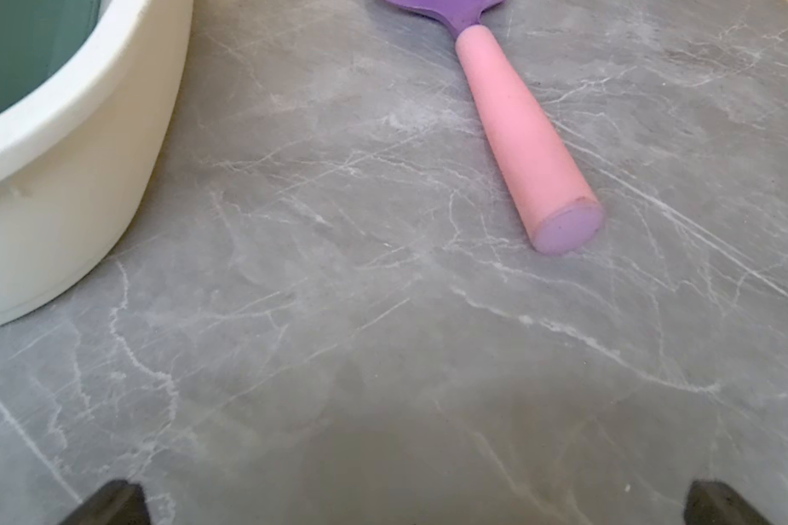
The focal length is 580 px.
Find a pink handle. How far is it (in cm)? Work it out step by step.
Pixel: (555, 204)
Edge pixels: (494, 154), (549, 121)
Apparent size = √((549 - 494)² + (154 - 121)²) = 64 px
Actual size ≈ 2.3 cm
Depth = focal length × actual size / apparent size = 580 × 2.3 / 64 = 20.8 cm
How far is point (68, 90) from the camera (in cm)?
12.4
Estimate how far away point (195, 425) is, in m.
0.16
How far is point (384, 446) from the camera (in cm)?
16.3
